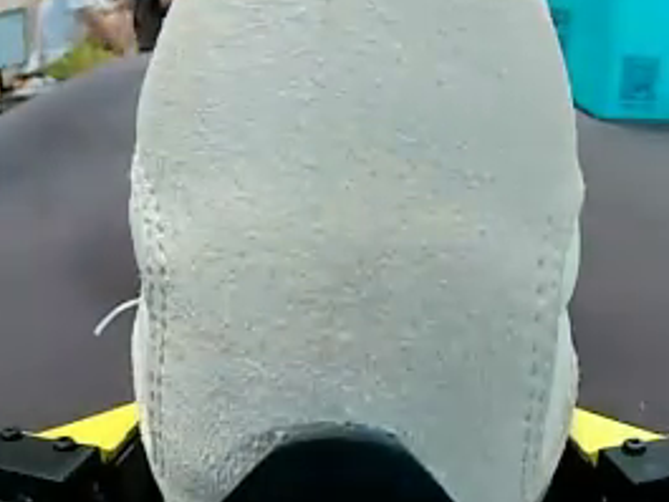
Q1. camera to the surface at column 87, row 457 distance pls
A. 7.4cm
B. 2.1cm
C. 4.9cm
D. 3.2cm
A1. A

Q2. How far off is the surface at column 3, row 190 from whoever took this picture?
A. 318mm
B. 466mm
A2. A

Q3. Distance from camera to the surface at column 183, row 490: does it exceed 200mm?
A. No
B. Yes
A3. A

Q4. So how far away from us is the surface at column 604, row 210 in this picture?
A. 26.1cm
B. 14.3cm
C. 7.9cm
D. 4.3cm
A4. A

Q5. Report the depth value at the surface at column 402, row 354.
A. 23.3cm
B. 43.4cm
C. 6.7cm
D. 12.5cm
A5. C

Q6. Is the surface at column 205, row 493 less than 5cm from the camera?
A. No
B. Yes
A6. A

